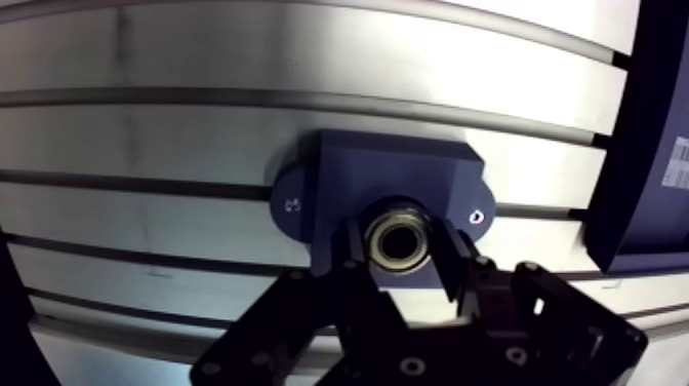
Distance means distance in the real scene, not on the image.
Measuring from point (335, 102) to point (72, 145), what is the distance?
146mm

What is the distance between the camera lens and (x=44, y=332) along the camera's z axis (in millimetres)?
239

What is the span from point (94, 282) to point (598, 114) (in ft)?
1.089

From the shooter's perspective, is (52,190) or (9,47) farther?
(52,190)

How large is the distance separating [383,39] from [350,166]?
60 millimetres

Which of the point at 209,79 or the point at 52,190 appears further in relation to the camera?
the point at 52,190

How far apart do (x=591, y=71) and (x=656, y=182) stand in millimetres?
101

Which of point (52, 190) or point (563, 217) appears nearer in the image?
point (52, 190)

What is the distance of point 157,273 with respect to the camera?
0.737ft

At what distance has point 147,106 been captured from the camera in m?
0.176

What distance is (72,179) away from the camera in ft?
0.652

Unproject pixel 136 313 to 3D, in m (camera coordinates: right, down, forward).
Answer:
(-0.136, 0.082, 0.245)

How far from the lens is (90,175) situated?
0.655 feet

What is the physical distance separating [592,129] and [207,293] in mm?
250

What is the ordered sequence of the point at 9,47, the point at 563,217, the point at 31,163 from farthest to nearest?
the point at 563,217, the point at 31,163, the point at 9,47

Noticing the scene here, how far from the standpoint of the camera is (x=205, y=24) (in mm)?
160

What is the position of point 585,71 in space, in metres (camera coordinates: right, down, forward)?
(0.138, -0.067, 0.171)

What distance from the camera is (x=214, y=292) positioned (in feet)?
0.759

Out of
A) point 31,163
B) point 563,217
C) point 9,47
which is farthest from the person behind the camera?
point 563,217

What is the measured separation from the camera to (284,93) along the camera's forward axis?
18.2cm

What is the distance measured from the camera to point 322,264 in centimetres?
18.9

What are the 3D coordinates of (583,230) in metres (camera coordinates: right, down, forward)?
(0.167, 0.022, 0.219)

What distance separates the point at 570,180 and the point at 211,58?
0.207 m
